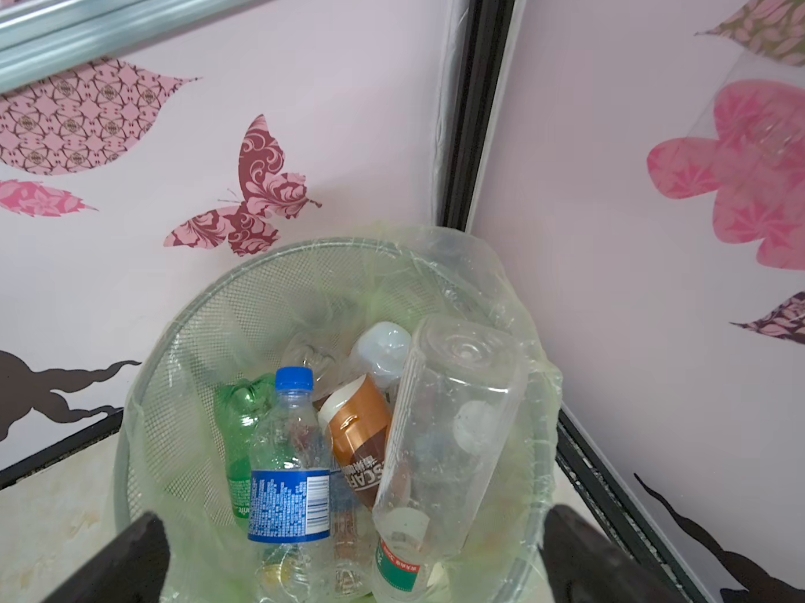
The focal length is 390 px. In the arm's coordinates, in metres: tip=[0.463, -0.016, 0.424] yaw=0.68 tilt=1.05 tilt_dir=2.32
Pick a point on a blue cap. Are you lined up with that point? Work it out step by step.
Blue cap: at (294, 377)
Where the gripper would land if lowered straight down: (385, 560)
Error right in the image ≈ -0.062 m
Error up in the image ≈ 0.114 m
Image right, in the arm's axes = (cos(yaw), sin(yaw)) = (cos(0.68), sin(0.68)) = (0.778, 0.629)
Image up, in the arm's axes = (-sin(yaw), cos(yaw)) = (-0.629, 0.778)
Move = error right * image right + error up * image up = -0.062 * (0.778, 0.629) + 0.114 * (-0.629, 0.778) = (-0.120, 0.050) m
Target = tip + move = (0.463, -0.016) + (-0.120, 0.050) = (0.343, 0.034) m
Distance to move = sqrt((-0.120)^2 + 0.050^2) = 0.130 m
Lined up (within 0.02 m)? 0.130 >= 0.02, so no
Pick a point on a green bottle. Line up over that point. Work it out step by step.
Green bottle: at (244, 399)
Where the gripper would land if lowered straight down: (385, 560)
Error right in the image ≈ -0.111 m
Error up in the image ≈ 0.108 m
Image right, in the arm's axes = (cos(yaw), sin(yaw)) = (cos(0.68), sin(0.68)) = (0.778, 0.629)
Image up, in the arm's axes = (-sin(yaw), cos(yaw)) = (-0.629, 0.778)
Move = error right * image right + error up * image up = -0.111 * (0.778, 0.629) + 0.108 * (-0.629, 0.778) = (-0.154, 0.014) m
Target = tip + move = (0.463, -0.016) + (-0.154, 0.014) = (0.309, -0.002) m
Distance to move = sqrt((-0.154)^2 + 0.014^2) = 0.155 m
Lined up before moving (within 0.02 m)? 0.155 >= 0.02, so no
